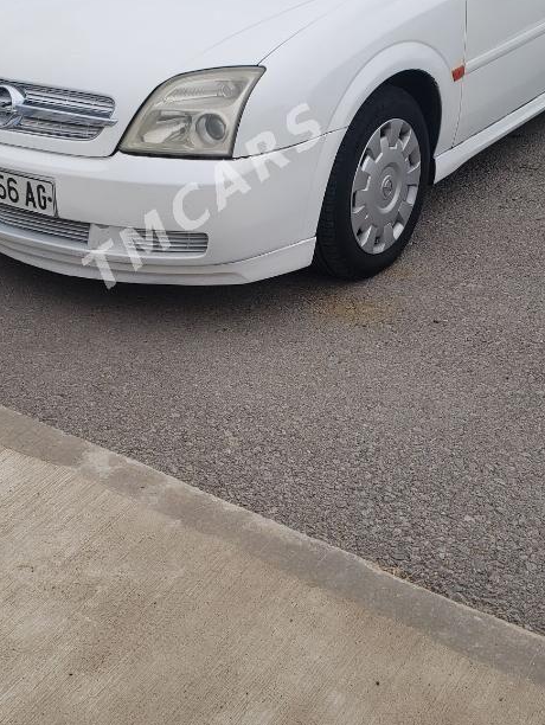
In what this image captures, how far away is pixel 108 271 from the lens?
11.7ft

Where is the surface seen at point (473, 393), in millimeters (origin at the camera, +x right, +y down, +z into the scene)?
(614, 93, 3307)

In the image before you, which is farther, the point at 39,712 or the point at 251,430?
the point at 251,430

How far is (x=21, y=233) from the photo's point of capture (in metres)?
3.65

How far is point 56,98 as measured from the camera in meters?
3.46

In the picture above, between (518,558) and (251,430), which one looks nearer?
(518,558)

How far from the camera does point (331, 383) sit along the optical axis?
3.37 metres

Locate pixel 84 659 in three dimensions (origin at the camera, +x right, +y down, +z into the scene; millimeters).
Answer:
(-395, 621, 2270)

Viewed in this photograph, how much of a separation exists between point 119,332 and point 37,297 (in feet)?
1.46

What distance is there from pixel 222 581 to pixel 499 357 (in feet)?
4.71

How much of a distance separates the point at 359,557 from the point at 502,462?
599 millimetres

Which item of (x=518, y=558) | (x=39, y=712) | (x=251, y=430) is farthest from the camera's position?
(x=251, y=430)

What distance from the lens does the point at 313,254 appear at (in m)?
3.72

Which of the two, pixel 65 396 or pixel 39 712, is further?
pixel 65 396

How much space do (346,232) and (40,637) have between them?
1916mm

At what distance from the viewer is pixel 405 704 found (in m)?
2.18

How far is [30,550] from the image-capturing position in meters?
2.58

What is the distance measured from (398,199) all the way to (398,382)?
3.00ft

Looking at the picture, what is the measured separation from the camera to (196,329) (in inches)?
145

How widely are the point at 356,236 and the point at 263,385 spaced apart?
0.77m

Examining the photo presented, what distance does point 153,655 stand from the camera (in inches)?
89.7

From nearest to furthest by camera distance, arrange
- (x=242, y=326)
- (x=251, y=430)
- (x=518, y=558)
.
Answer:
(x=518, y=558) < (x=251, y=430) < (x=242, y=326)

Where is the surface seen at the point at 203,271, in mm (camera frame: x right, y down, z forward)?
(-230, -302, 3515)
